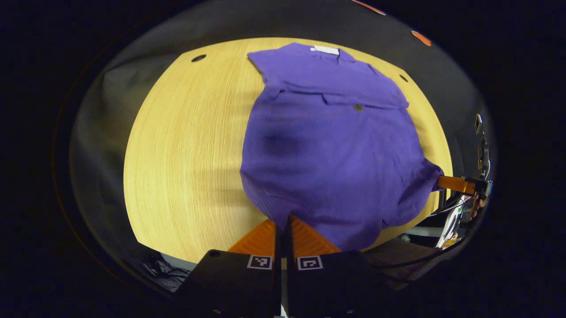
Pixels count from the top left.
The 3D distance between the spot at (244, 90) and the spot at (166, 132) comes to 210 millimeters.
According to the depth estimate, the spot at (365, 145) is 237 millimeters from the camera.
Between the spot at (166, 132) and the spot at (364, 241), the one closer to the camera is the spot at (364, 241).
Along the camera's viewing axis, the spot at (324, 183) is 215 millimeters out.
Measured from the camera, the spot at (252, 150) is 224 millimeters away.
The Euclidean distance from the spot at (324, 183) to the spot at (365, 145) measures 119 millimeters.
